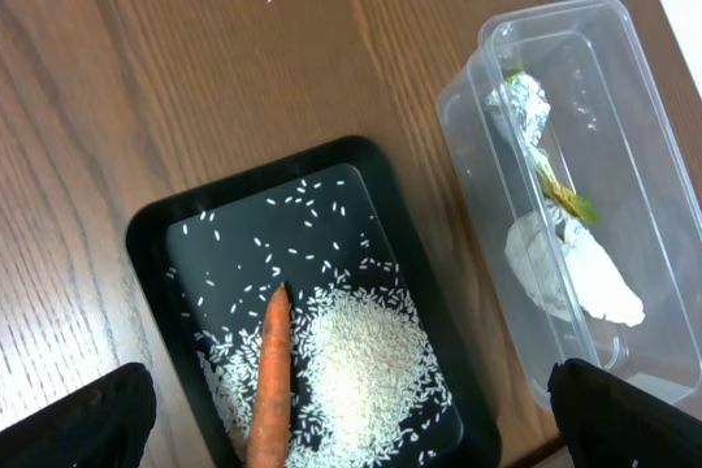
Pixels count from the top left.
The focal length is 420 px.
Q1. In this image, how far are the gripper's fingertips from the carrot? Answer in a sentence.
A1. The separation between the fingertips and the carrot measures 22.1 centimetres.

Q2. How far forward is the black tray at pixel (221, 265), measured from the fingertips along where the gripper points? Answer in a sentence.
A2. Ignoring sideways offset, the black tray is ahead of the fingertips along the tool axis by 19.5 centimetres.

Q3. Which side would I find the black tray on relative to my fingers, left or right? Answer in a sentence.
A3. Horizontally, the black tray is offset from the gripper to the left.

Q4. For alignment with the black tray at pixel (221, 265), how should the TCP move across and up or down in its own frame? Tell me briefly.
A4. It's 9.3 centimetres left and 8.4 centimetres down.

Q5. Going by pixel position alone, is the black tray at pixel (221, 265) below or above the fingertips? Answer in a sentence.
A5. The black tray at pixel (221, 265) appears above the fingertips in the camera image.

